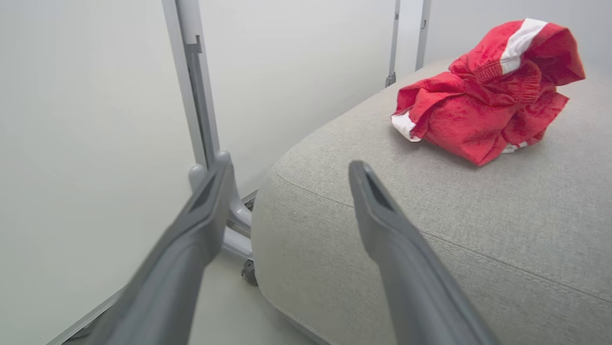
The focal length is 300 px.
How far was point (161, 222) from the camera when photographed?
623 mm

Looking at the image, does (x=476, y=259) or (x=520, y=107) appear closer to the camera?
(x=476, y=259)

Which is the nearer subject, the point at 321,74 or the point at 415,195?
the point at 415,195

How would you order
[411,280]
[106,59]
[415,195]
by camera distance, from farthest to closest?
[106,59] → [415,195] → [411,280]

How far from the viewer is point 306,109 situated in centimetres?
96.4

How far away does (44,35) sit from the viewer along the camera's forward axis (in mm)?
375

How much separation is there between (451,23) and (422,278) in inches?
59.52

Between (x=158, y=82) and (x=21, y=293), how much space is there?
0.40 metres

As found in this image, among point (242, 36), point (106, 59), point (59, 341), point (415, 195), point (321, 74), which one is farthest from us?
point (321, 74)

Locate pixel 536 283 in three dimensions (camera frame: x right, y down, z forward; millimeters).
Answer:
(198, 96, 262)

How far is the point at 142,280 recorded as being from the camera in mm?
64

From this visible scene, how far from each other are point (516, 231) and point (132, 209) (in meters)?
0.59

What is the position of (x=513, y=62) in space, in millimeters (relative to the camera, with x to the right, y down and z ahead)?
(222, -118, 312)

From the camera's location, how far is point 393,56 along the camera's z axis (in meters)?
1.48

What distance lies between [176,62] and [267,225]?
36.0cm

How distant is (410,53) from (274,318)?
52.82 inches

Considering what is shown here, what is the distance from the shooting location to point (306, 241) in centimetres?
39.1

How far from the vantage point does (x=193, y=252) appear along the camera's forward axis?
76 millimetres

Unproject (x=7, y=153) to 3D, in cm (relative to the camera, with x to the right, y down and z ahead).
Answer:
(-40.2, -2.4, 38.1)

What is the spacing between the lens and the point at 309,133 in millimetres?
1017

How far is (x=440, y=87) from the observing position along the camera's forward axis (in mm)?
378

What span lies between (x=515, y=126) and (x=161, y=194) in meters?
0.61

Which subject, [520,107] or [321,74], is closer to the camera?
[520,107]
